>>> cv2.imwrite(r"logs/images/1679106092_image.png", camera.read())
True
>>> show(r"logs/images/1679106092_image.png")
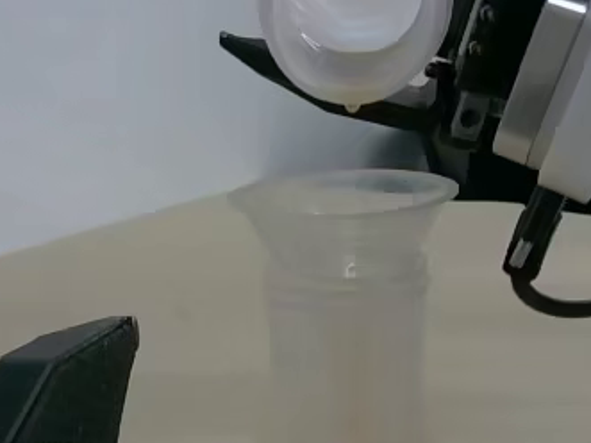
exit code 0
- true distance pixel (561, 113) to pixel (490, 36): 2.8 centimetres
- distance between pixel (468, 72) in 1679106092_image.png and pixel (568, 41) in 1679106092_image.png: 2.7 centimetres
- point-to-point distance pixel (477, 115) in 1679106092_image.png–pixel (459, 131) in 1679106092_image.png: 0.7 centimetres
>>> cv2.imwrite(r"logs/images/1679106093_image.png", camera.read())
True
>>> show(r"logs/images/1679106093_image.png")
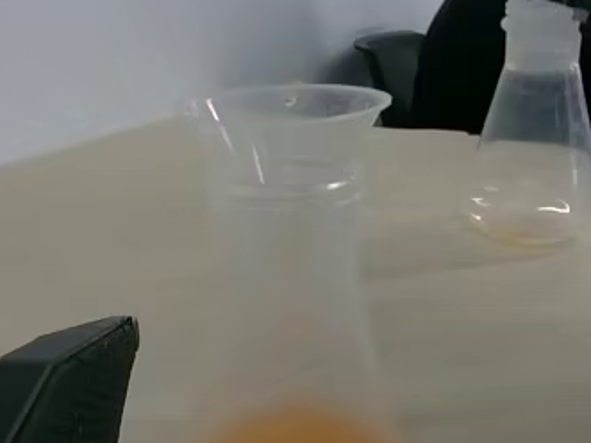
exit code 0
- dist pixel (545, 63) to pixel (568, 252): 12.9 centimetres
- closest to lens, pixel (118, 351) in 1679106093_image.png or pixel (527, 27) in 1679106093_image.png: pixel (118, 351) in 1679106093_image.png
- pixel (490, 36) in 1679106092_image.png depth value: 18.3 centimetres
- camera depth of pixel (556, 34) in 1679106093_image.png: 45.8 centimetres
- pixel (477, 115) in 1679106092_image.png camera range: 19.6 centimetres
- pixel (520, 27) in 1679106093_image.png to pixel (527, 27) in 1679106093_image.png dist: 0.5 centimetres
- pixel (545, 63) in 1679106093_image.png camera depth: 46.0 centimetres
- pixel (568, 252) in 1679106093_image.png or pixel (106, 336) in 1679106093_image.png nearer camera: pixel (106, 336) in 1679106093_image.png
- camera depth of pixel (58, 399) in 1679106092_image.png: 7.2 centimetres
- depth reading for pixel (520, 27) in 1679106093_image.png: 46.4 centimetres
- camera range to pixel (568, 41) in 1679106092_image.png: 16.8 centimetres
